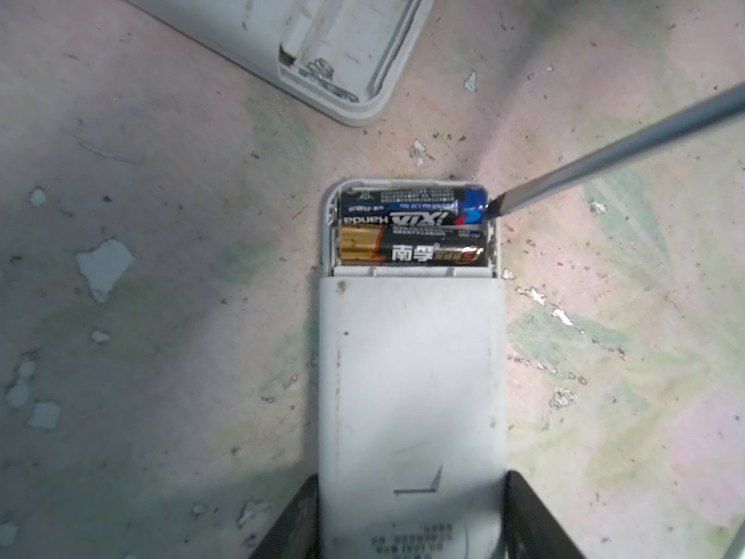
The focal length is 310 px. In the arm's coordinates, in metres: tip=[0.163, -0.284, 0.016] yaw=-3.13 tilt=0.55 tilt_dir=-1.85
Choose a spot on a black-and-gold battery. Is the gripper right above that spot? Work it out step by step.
Black-and-gold battery: at (412, 252)
Spot straight below the gripper: (408, 487)
Error right in the image ≈ 0.000 m
Error up in the image ≈ 0.064 m
Image right, in the arm's axes = (cos(yaw), sin(yaw)) = (cos(-3.13), sin(-3.13)) = (-1.000, -0.012)
Image up, in the arm's axes = (-sin(yaw), cos(yaw)) = (0.012, -1.000)
Move = error right · image right + error up · image up = 0.000 · (-1.000, -0.012) + 0.064 · (0.012, -1.000) = (0.001, -0.064) m
Target = tip + move = (0.163, -0.284) + (0.001, -0.064) = (0.164, -0.348) m
Length of the move = √(0.001² + (-0.064)²) = 0.064 m
Lined up (within 0.02 m)? 0.064 ≥ 0.02, so no
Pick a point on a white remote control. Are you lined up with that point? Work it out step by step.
White remote control: at (412, 386)
Spot straight below the gripper: (408, 487)
Error right in the image ≈ -0.001 m
Error up in the image ≈ 0.029 m
Image right, in the arm's axes = (cos(yaw), sin(yaw)) = (cos(-3.13), sin(-3.13)) = (-1.000, -0.012)
Image up, in the arm's axes = (-sin(yaw), cos(yaw)) = (0.012, -1.000)
Move = error right · image right + error up · image up = -0.001 · (-1.000, -0.012) + 0.029 · (0.012, -1.000) = (0.001, -0.029) m
Target = tip + move = (0.163, -0.284) + (0.001, -0.029) = (0.164, -0.313) m
Length of the move = √(0.001² + (-0.029)²) = 0.029 m
Lined up (within 0.02 m)? 0.029 ≥ 0.02, so no
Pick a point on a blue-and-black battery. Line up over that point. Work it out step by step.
Blue-and-black battery: at (412, 208)
Spot straight below the gripper: (408, 487)
Error right in the image ≈ 0.000 m
Error up in the image ≈ 0.076 m
Image right, in the arm's axes = (cos(yaw), sin(yaw)) = (cos(-3.13), sin(-3.13)) = (-1.000, -0.012)
Image up, in the arm's axes = (-sin(yaw), cos(yaw)) = (0.012, -1.000)
Move = error right · image right + error up · image up = 0.000 · (-1.000, -0.012) + 0.076 · (0.012, -1.000) = (0.001, -0.076) m
Target = tip + move = (0.163, -0.284) + (0.001, -0.076) = (0.164, -0.360) m
Length of the move = √(0.001² + (-0.076)²) = 0.076 m
Lined up to begin with (within 0.02 m)? 0.076 ≥ 0.02, so no
